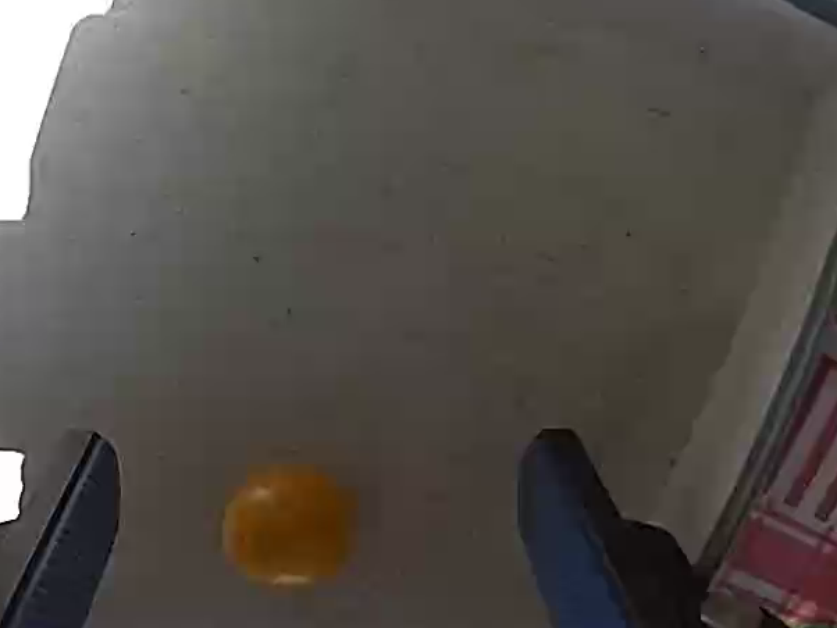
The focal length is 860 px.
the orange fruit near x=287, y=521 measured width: 0.02 m
